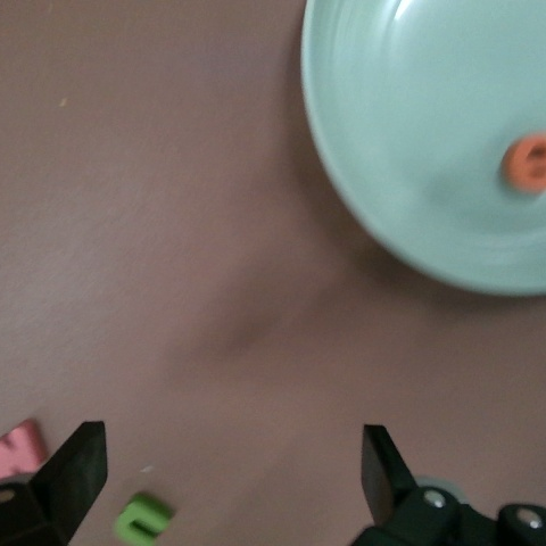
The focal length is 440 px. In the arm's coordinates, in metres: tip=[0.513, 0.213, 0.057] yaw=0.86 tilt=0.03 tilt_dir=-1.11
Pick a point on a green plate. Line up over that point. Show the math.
Green plate: at (436, 126)
Where the gripper would land: (245, 373)
Gap right in the picture ≈ 0.091 m
Gap up in the picture ≈ 0.120 m
Picture right, in the arm's axes = (cos(yaw), sin(yaw)) = (cos(0.86), sin(0.86)) = (0.652, 0.758)
Picture up, in the arm's axes = (-sin(yaw), cos(yaw)) = (-0.758, 0.652)
Move = gap right × picture right + gap up × picture up = 0.091 × (0.652, 0.758) + 0.120 × (-0.758, 0.652) = (-0.032, 0.147) m
New position = tip + move = (0.513, 0.213) + (-0.032, 0.147) = (0.481, 0.360) m
Distance to move = √((-0.032)² + 0.147²) = 0.150 m
Lined up to begin with (within 0.02 m)? 0.150 ≥ 0.02, so no
